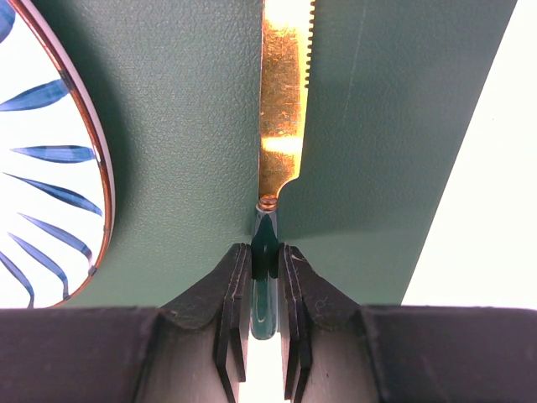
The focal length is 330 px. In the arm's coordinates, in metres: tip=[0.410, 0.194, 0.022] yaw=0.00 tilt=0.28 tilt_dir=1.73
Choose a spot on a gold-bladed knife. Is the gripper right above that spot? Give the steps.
Gold-bladed knife: at (284, 126)
Going straight down, the gripper lands at: (260, 241)
Gap right in the image ≈ 0.009 m
Gap up in the image ≈ 0.053 m
Image right, in the arm's axes = (cos(yaw), sin(yaw)) = (cos(0.00), sin(0.00)) = (1.000, 0.000)
Image up, in the arm's axes = (-sin(yaw), cos(yaw)) = (0.000, 1.000)
Move = gap right × image right + gap up × image up = 0.009 × (1.000, 0.000) + 0.053 × (0.000, 1.000) = (0.009, 0.053) m
Goal = tip + move = (0.410, 0.194) + (0.009, 0.053) = (0.419, 0.247) m
Length of the move = √(0.009² + 0.053²) = 0.054 m
Lined up (within 0.02 m)? 0.054 ≥ 0.02, so no
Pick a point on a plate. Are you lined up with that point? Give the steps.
Plate: at (42, 168)
Going straight down, the gripper lands at: (260, 241)
Gap right in the image ≈ -0.093 m
Gap up in the image ≈ 0.032 m
Image right, in the arm's axes = (cos(yaw), sin(yaw)) = (cos(0.00), sin(0.00)) = (1.000, 0.000)
Image up, in the arm's axes = (-sin(yaw), cos(yaw)) = (0.000, 1.000)
Move = gap right × image right + gap up × image up = -0.093 × (1.000, 0.000) + 0.032 × (0.000, 1.000) = (-0.093, 0.032) m
Goal = tip + move = (0.410, 0.194) + (-0.093, 0.032) = (0.317, 0.226) m
Length of the move = √((-0.093)² + 0.032²) = 0.098 m
Lined up (within 0.02 m)? 0.098 ≥ 0.02, so no
